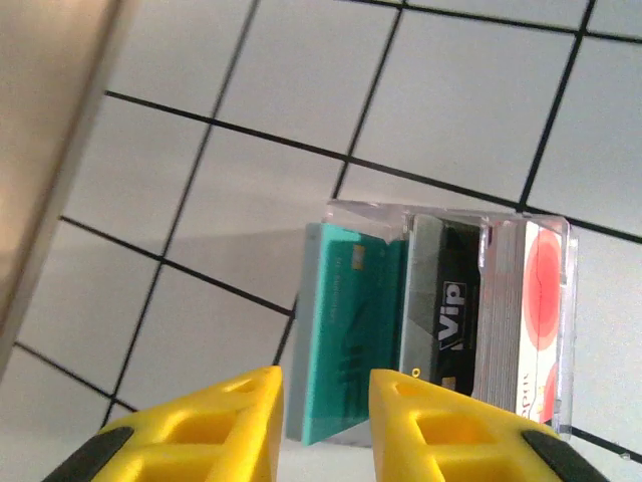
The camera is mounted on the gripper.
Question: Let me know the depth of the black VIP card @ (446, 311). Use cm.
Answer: Approx. 17.1 centimeters

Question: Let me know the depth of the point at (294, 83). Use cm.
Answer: Approx. 25.5 centimeters

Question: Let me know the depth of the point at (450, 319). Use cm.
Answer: Approx. 17.2 centimeters

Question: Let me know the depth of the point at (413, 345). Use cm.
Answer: Approx. 16.6 centimeters

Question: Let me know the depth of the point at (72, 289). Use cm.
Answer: Approx. 28.5 centimeters

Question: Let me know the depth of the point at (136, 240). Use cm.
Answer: Approx. 27.5 centimeters

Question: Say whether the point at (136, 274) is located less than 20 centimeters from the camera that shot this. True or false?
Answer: False

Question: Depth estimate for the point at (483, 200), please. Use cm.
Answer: Approx. 21.7 centimeters

